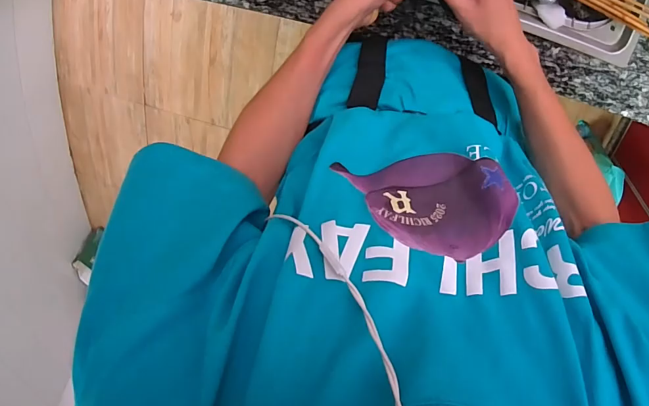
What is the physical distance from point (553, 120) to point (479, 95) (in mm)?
101

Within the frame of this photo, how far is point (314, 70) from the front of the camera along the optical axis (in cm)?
41.1

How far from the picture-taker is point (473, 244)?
26.5 cm

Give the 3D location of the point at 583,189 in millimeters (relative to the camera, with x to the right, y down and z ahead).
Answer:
(260, -4, 350)

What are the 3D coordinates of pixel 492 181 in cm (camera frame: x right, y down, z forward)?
(12.1, -1.3, 27.5)

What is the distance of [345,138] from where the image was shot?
1.102 ft

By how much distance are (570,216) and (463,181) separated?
0.566 ft

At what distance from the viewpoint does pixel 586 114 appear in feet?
4.113

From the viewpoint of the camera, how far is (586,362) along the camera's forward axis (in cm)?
18.3

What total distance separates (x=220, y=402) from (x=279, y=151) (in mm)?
268

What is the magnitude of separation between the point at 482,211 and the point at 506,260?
0.044 meters

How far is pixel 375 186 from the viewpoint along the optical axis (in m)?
0.306

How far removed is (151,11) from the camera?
1.301 m

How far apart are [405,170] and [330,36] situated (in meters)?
0.182

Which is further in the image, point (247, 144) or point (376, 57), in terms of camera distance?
point (376, 57)

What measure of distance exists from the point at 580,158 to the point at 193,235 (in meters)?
0.367

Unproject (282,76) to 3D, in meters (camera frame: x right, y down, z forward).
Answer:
(-0.045, -0.126, 0.397)

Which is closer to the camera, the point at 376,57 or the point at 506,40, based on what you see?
the point at 506,40

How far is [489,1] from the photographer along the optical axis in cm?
36.4

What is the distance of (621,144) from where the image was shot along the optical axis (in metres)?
1.197
